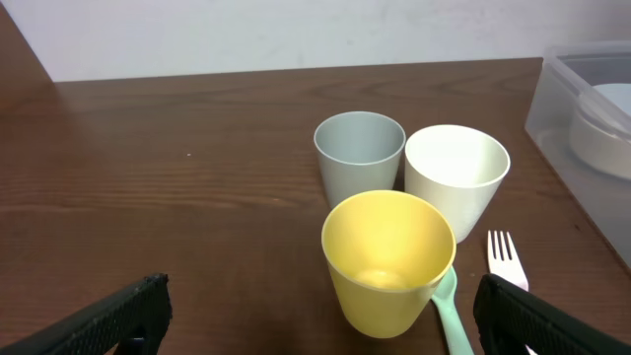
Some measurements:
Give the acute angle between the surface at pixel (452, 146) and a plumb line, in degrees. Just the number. 9
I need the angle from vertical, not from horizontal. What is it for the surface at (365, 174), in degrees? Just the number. 5
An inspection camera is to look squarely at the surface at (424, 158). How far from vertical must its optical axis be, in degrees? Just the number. 76
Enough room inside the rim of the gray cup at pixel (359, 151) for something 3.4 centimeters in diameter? yes
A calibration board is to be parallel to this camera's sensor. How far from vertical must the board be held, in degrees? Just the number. 41
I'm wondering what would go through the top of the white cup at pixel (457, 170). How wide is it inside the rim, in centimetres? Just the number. 6.9
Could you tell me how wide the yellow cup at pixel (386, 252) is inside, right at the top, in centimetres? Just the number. 7.0
